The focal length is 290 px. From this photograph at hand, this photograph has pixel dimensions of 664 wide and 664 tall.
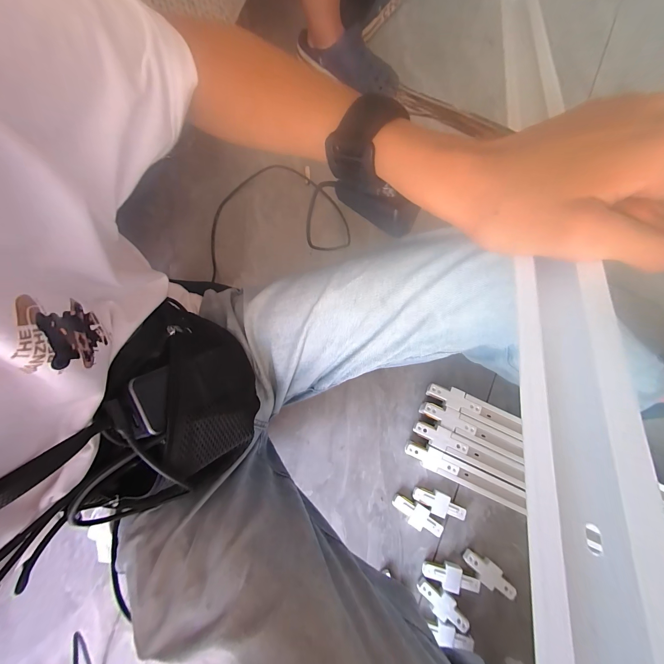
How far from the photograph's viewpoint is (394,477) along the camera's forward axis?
509 millimetres

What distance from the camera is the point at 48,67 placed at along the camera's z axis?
139 mm

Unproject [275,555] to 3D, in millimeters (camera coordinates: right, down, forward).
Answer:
(-51, 203, 261)

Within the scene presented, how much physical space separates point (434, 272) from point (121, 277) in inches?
11.03

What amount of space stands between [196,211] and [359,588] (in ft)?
2.248

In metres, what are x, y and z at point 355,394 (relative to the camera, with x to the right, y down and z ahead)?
(0.044, 0.119, 0.541)

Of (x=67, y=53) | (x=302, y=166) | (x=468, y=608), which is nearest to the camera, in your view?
(x=67, y=53)

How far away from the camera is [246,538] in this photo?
10.73 inches

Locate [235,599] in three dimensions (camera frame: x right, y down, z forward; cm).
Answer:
(-7.9, 21.8, 23.4)

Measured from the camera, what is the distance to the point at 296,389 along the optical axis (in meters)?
0.368

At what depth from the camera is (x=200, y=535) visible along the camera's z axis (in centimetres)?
27.6

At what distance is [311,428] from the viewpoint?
516mm

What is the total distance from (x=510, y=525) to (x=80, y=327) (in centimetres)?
67.0

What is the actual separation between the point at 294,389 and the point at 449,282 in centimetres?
23.1

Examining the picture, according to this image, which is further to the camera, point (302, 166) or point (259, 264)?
point (302, 166)

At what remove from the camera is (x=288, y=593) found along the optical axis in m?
0.234

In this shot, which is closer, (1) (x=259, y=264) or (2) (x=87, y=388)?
(2) (x=87, y=388)

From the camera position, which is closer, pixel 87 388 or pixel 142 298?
pixel 87 388

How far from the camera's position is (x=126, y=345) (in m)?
0.252

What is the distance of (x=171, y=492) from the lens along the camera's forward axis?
0.951ft

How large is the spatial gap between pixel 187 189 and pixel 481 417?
2.358 feet

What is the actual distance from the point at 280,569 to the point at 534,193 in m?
0.326

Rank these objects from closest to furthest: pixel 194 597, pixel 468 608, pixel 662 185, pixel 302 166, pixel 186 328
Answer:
1. pixel 662 185
2. pixel 194 597
3. pixel 186 328
4. pixel 468 608
5. pixel 302 166
